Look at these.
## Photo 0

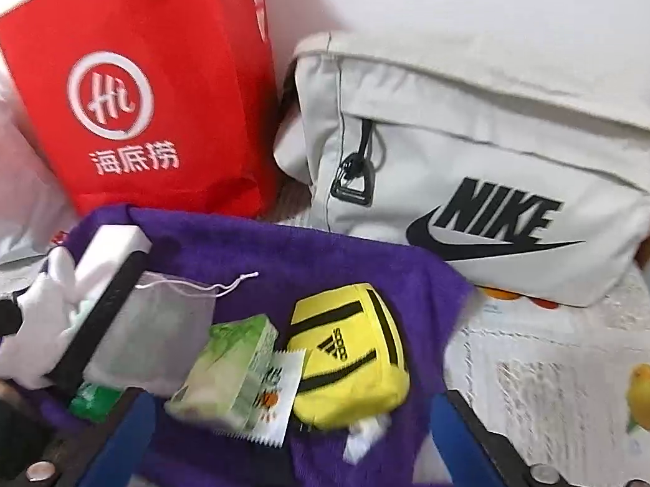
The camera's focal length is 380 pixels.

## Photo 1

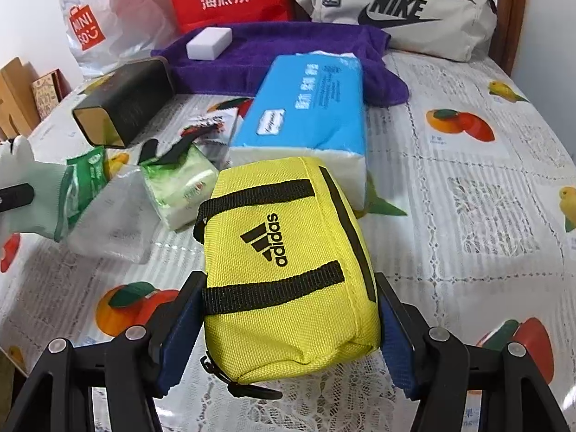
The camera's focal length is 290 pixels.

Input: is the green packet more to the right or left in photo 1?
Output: left
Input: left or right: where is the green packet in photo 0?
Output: left
